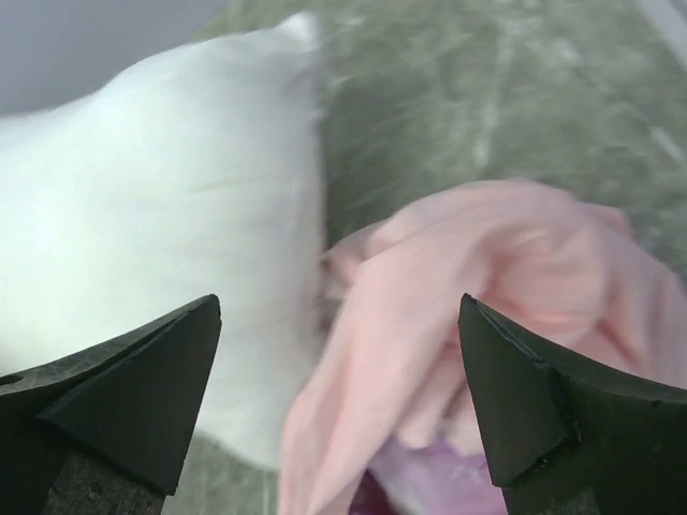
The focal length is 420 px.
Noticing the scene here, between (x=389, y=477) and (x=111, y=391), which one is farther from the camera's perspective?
(x=389, y=477)

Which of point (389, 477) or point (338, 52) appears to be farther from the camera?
point (338, 52)

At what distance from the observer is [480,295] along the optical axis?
0.803 ft

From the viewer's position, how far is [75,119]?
0.29 metres

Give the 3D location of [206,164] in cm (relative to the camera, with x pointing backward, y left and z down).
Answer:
(-27.0, 9.3, -5.8)

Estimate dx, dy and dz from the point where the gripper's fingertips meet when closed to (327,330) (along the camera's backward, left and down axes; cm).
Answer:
(-17.0, 1.3, 3.9)

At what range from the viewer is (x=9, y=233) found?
0.29 meters

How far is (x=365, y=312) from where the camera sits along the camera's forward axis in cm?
26.1

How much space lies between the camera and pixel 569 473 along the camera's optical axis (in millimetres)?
73

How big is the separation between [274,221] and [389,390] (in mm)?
131

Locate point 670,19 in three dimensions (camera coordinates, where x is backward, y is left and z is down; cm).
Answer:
(-32.7, -24.9, -18.4)

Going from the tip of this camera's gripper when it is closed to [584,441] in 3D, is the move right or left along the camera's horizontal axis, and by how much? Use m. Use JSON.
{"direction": "right", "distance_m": 0.043}

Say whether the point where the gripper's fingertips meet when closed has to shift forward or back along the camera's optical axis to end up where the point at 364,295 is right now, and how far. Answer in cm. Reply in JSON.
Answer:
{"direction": "forward", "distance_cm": 11.6}

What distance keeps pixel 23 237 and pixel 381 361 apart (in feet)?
0.85

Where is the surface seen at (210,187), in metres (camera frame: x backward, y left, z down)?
(-0.271, 0.091, -0.044)

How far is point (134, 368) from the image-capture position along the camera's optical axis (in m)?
0.09

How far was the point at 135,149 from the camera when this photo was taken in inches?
10.67

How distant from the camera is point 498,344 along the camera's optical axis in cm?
10.8

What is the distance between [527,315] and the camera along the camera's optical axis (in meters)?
0.25

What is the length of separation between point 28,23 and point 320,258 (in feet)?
1.49

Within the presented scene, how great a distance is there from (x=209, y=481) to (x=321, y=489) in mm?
237

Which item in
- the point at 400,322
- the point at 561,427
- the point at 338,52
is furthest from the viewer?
the point at 338,52

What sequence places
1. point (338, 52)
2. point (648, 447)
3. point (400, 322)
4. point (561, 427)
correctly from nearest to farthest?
point (648, 447)
point (561, 427)
point (400, 322)
point (338, 52)

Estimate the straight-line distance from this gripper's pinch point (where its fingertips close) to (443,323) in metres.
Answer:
0.11

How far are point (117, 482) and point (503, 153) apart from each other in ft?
1.17

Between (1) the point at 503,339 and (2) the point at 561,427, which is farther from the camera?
(1) the point at 503,339

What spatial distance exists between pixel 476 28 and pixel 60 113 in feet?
1.18
